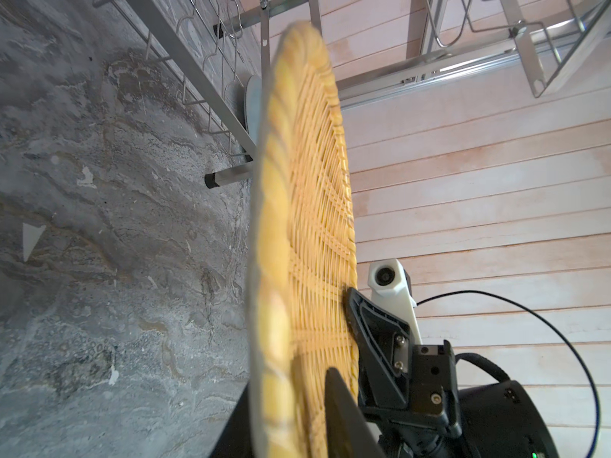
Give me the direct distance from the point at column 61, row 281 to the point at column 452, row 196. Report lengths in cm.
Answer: Around 75.1 cm.
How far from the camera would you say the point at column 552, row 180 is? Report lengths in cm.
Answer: The camera is 63.3 cm from the point at column 552, row 180.
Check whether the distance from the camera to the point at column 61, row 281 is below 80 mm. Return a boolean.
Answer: false
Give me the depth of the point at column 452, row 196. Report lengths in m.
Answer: The depth is 0.677 m.
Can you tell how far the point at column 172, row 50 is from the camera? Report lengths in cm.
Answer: I'd estimate 14.5 cm.
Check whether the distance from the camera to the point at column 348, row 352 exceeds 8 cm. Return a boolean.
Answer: true
